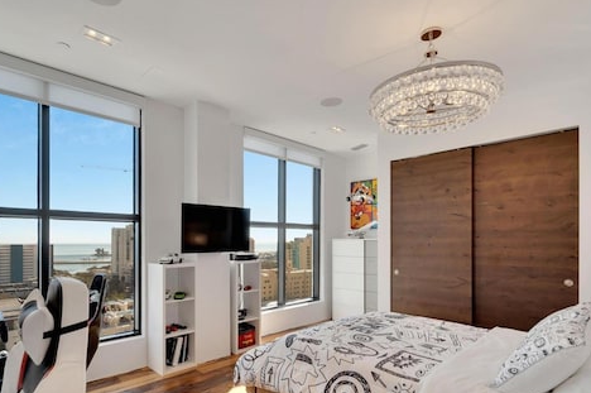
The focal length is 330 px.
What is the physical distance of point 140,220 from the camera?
349cm

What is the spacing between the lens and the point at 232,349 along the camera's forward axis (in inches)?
152

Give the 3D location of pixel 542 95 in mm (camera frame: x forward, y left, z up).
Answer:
(3511, -2336, 944)

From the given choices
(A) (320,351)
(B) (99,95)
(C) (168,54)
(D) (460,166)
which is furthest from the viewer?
(D) (460,166)

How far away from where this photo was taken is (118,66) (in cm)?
291

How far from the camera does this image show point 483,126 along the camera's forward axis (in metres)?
3.82

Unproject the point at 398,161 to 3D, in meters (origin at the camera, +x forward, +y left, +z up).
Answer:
(4.38, -1.27, 0.42)

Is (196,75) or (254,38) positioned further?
(196,75)

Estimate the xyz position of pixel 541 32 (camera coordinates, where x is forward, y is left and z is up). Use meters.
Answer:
(2.61, -1.70, 1.13)

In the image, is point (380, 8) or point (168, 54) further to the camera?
point (168, 54)

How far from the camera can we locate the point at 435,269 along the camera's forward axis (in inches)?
155

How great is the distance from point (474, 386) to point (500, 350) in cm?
67

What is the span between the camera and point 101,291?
233 cm

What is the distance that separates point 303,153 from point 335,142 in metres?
0.54

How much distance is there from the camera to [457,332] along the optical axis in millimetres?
2696

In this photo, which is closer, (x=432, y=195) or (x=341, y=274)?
(x=432, y=195)

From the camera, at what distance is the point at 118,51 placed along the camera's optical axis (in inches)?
105

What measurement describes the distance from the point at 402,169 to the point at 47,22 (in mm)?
3791

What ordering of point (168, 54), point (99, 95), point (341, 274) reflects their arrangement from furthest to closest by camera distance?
point (341, 274), point (99, 95), point (168, 54)

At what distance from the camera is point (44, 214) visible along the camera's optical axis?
2.87 metres

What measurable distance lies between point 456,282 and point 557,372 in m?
2.25

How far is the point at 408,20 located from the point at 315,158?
3410mm

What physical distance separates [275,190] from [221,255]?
1654 mm
